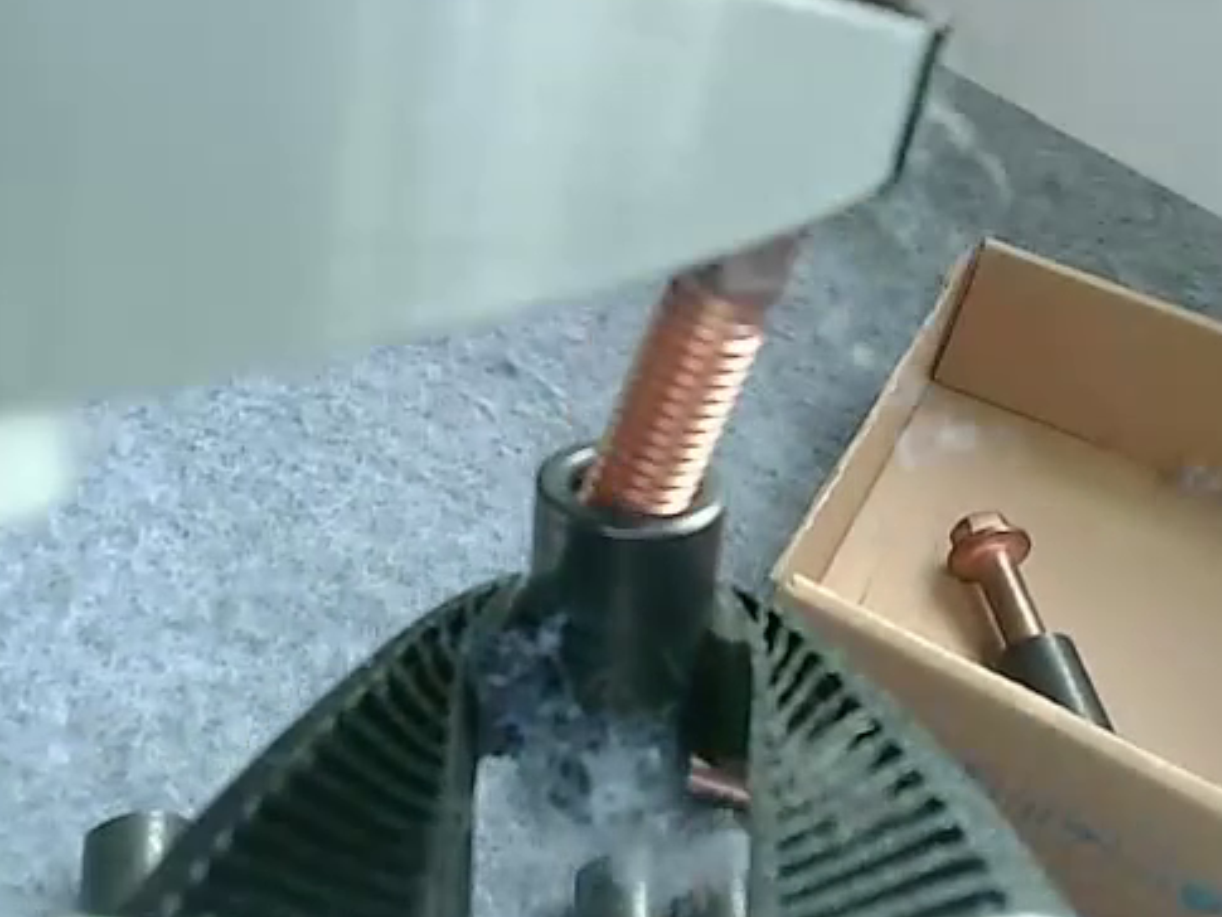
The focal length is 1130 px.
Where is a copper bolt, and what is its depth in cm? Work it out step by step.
Position in the image: (991, 550)
Endpoints: (983, 511), (1003, 643)
Size in pixels = sqrt((1003 - 983)**2 + (643 - 511)**2) = 134 px
Actual size ~ 3.3 cm
Distance = focal length * actual size / size in pixels = 1130 * 3.3 / 134 = 27.8 cm
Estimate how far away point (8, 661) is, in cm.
23.6
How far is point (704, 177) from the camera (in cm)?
7.0
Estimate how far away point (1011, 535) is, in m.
0.281
